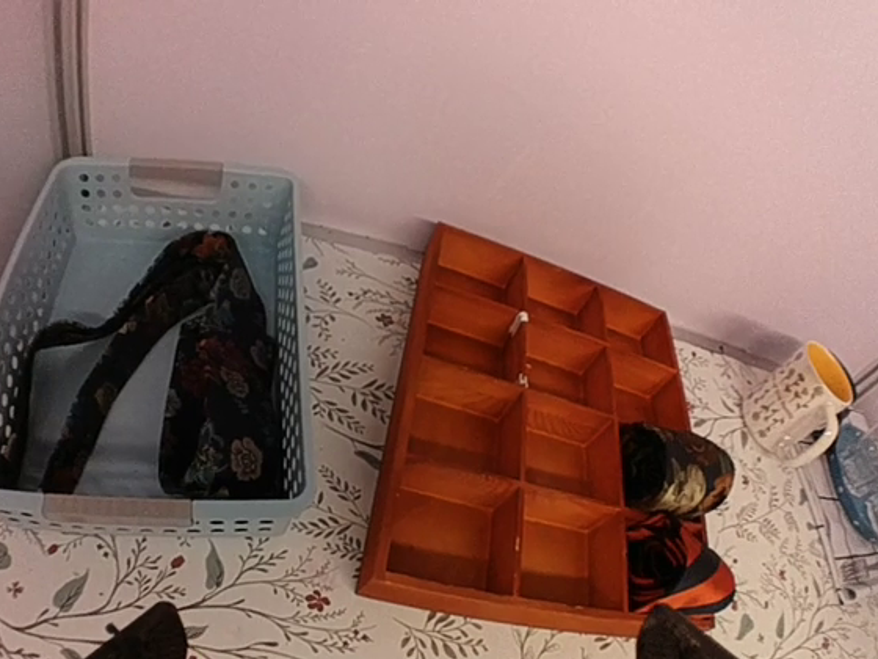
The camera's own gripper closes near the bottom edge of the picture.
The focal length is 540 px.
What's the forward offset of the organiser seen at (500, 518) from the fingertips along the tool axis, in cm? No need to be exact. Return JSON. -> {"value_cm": 22}
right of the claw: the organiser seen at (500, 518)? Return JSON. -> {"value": true}
